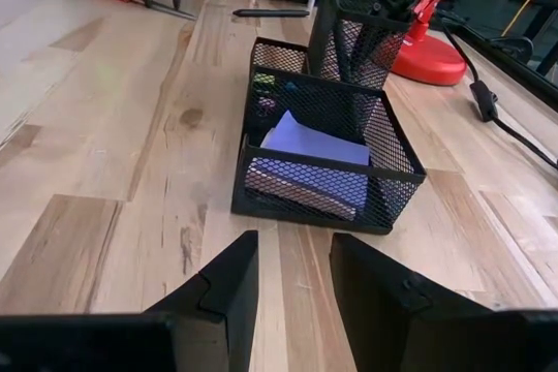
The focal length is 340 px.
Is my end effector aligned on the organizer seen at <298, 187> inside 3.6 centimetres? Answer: Yes
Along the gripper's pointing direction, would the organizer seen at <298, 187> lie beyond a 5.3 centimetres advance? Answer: Yes
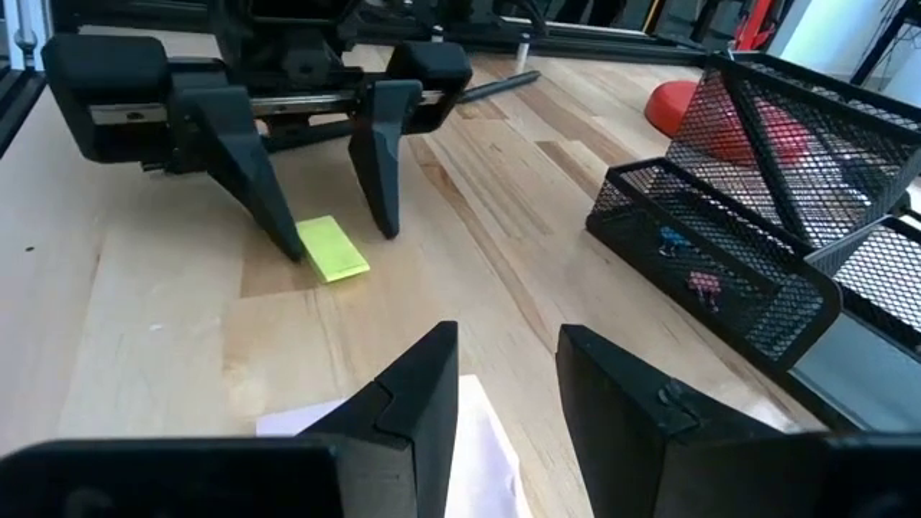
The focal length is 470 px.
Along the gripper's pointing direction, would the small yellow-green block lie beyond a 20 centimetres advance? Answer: No
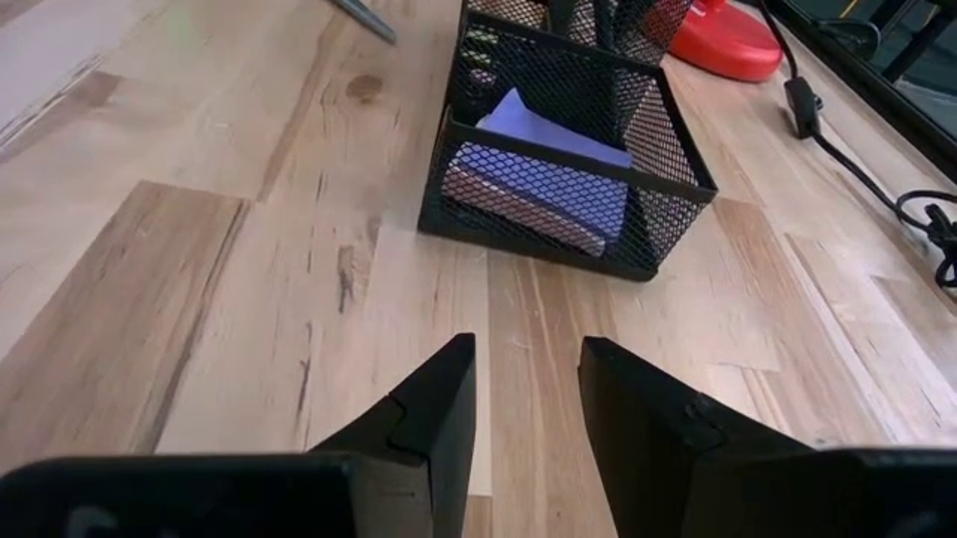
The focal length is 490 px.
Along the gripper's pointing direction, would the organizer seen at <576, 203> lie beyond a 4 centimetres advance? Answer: Yes
